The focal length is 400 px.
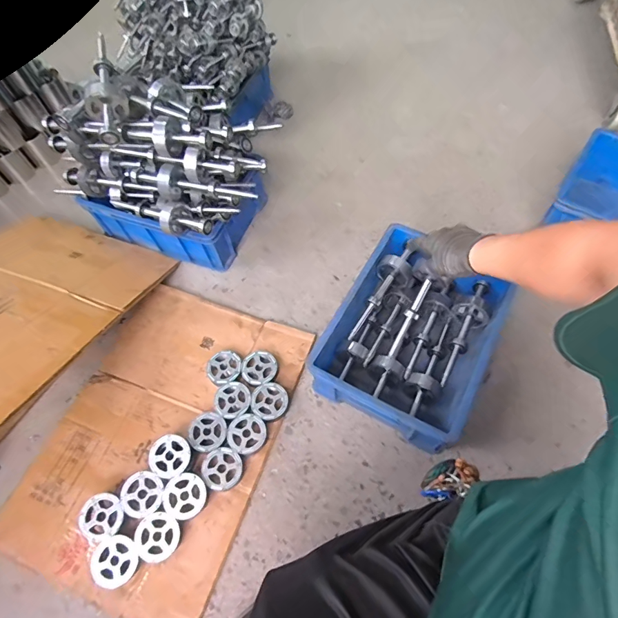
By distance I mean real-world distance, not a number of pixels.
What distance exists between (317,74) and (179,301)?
3.252 ft

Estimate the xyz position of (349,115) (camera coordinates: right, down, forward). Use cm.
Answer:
(13.1, -62.7, 129.9)

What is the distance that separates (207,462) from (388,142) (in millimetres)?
1052

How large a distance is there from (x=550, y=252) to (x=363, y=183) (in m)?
0.839

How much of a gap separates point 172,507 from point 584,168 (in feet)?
4.173

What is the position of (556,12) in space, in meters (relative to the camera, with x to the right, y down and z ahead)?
(0.933, -1.115, 1.509)

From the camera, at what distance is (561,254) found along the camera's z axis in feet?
1.330

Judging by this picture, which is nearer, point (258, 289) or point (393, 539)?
point (393, 539)

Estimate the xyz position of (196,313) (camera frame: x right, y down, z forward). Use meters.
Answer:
(-0.279, 0.011, 0.993)

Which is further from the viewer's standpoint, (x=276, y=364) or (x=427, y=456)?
(x=276, y=364)

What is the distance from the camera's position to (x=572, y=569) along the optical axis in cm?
18.8

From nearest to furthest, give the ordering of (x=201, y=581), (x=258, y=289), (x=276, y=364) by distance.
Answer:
(x=201, y=581), (x=276, y=364), (x=258, y=289)

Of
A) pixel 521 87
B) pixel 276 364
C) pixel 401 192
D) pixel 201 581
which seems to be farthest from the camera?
pixel 521 87

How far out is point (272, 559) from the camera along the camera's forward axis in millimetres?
740

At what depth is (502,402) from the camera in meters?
0.850

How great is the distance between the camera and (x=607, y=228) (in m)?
0.372

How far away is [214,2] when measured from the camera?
1.048 meters

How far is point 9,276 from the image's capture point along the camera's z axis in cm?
90.1

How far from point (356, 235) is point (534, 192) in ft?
1.670

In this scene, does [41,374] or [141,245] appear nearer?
[41,374]

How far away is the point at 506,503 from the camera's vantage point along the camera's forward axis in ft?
1.125

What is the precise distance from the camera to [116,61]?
49.55 inches

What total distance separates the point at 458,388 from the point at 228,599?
1.869ft
